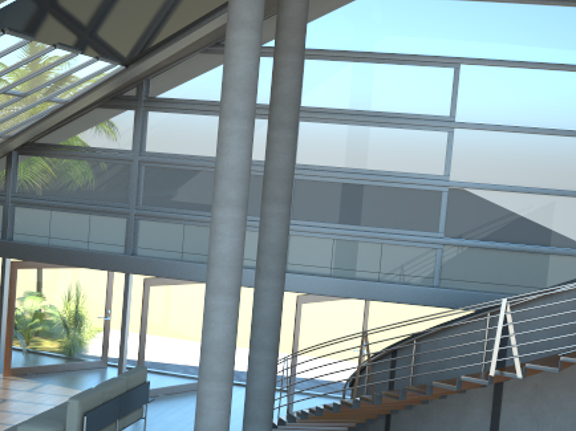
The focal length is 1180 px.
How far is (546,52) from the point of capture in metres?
18.0

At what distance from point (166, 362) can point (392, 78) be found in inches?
230

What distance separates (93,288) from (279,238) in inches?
284

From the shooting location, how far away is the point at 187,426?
1719 cm

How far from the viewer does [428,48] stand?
715 inches

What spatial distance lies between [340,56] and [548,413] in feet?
23.7

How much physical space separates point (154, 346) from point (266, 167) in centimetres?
548

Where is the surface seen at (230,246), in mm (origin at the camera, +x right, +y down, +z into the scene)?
(-605, 320, 12270)

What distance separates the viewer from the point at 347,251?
60.5 ft

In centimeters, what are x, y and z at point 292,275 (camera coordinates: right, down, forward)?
(7, 93, 1830)

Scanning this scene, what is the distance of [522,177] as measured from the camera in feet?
59.3

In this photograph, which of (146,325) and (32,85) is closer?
(32,85)

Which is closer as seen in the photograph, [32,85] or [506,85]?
[32,85]

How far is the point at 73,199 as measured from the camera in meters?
19.6

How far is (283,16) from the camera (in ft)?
47.4

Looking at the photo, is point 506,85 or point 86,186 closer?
point 506,85

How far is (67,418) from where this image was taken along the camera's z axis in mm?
14113

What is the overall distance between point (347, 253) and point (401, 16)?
3724 millimetres

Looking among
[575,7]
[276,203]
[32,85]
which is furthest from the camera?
[575,7]

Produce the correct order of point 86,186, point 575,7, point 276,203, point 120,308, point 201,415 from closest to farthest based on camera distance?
point 201,415 → point 276,203 → point 575,7 → point 86,186 → point 120,308

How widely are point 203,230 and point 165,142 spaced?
1562 mm

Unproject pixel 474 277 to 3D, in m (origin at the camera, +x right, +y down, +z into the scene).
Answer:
(2.83, 0.96, 18.19)

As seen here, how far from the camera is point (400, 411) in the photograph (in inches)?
579
